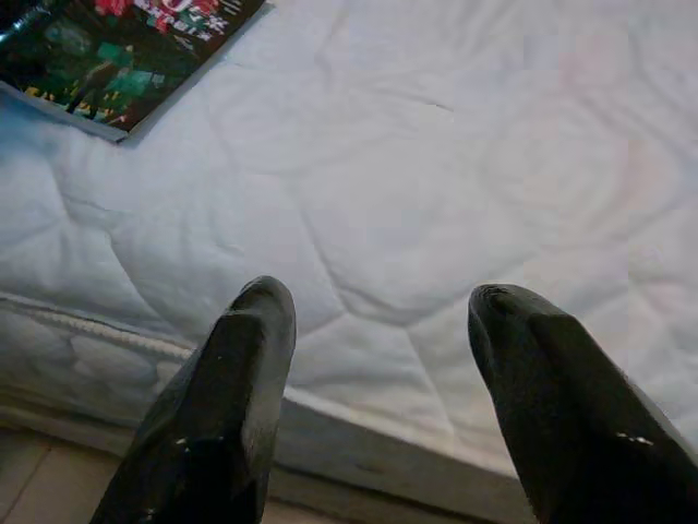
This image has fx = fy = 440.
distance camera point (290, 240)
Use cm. 25.6 cm.
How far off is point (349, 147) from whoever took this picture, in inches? 10.9 in.
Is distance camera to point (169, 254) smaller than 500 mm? Yep.
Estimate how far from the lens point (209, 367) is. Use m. 0.066 m.
